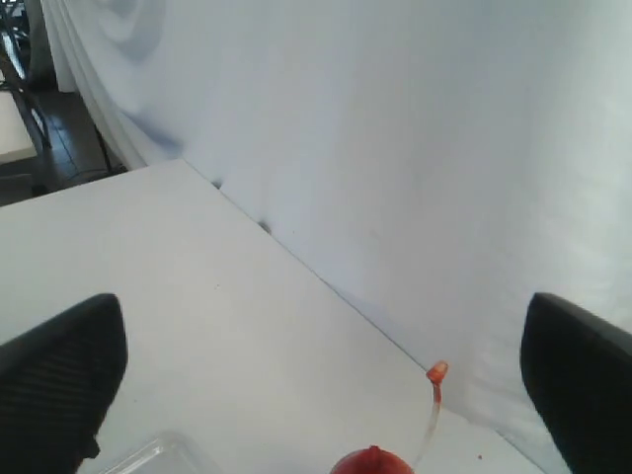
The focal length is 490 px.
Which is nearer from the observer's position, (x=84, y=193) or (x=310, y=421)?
(x=310, y=421)

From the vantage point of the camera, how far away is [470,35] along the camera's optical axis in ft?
1.09

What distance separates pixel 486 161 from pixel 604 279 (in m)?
0.16

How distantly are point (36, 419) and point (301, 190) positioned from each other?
566 mm

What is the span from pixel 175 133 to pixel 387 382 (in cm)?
73.6

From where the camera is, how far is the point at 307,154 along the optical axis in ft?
1.95

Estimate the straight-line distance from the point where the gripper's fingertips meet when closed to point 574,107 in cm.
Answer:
15.1

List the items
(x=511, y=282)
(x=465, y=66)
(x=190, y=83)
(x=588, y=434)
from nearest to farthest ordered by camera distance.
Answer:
(x=588, y=434), (x=511, y=282), (x=465, y=66), (x=190, y=83)

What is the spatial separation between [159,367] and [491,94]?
0.47 m

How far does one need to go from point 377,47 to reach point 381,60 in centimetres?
1.1

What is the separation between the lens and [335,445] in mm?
487

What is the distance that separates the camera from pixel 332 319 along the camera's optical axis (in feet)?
2.10

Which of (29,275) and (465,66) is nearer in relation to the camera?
(465,66)

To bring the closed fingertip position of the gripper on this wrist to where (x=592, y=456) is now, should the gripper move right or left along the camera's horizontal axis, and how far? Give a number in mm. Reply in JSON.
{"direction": "right", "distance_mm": 52}

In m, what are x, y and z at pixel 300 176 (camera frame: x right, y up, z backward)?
(-0.019, 0.053, -0.632)

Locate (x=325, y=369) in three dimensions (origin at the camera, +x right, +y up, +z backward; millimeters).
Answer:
(12, -178, -568)

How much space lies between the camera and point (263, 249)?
0.78m

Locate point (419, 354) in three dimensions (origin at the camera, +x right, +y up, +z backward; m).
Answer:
(0.118, -0.156, -0.556)

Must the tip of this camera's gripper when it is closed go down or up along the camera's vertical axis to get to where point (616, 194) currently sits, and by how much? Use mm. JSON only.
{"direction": "up", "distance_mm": 43}

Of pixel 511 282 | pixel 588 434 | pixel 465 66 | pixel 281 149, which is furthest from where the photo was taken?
pixel 281 149

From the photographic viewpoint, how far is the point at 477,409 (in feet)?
0.92

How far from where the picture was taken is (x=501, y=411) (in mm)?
269

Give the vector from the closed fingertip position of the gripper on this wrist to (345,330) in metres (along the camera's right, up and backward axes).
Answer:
(0.037, -0.111, -0.500)

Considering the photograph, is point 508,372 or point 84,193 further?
point 84,193

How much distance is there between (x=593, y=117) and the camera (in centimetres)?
19.2

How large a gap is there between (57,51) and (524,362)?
7.331 ft

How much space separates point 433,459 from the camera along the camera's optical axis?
1.544 feet
